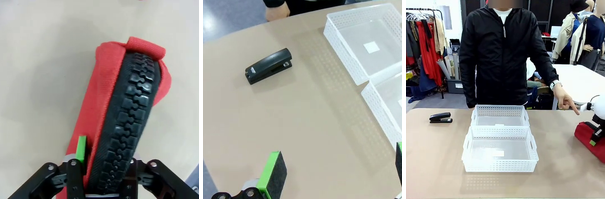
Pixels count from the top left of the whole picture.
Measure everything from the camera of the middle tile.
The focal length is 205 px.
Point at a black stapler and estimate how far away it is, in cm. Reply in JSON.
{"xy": [269, 66], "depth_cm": 46.0}
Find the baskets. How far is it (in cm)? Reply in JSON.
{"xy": [387, 116], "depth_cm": 48.6}
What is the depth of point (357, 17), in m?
0.619
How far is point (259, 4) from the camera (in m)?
1.726
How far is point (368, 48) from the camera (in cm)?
63.1
